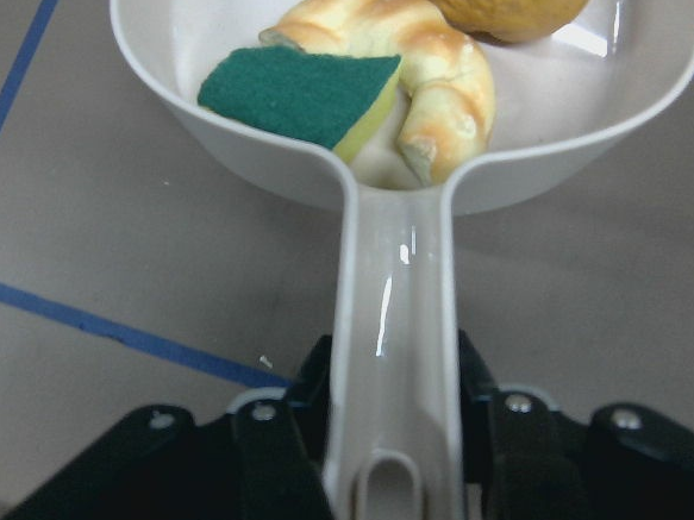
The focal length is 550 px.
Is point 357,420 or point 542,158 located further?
point 542,158

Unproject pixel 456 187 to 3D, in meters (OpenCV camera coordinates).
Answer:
(0.030, -0.020, 0.151)

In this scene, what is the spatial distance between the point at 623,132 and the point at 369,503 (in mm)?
123

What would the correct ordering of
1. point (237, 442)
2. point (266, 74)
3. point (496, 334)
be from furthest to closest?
point (496, 334), point (266, 74), point (237, 442)

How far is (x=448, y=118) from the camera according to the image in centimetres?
19.3

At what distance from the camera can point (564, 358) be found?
272 mm

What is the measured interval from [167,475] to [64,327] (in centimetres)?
22.0

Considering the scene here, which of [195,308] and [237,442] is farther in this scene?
[195,308]

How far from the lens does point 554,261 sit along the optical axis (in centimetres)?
28.3

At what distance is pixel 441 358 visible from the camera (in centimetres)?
13.4

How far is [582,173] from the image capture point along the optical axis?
0.959 ft

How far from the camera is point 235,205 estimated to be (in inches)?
11.60

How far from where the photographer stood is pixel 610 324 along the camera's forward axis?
0.904 ft

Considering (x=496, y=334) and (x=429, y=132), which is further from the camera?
(x=496, y=334)

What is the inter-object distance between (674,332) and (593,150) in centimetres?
15.8

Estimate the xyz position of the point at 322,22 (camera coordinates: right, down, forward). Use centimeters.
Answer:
(-1.0, -9.2, 21.0)

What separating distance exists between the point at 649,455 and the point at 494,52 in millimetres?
181

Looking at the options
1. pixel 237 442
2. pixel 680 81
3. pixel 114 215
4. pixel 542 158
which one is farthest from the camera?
pixel 114 215

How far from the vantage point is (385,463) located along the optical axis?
133 mm

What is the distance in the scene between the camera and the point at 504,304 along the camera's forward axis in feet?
0.916

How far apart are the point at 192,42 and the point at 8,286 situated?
17.1cm

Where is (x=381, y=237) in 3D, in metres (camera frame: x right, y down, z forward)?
(0.009, -0.006, 0.151)

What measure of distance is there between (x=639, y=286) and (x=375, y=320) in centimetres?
19.6
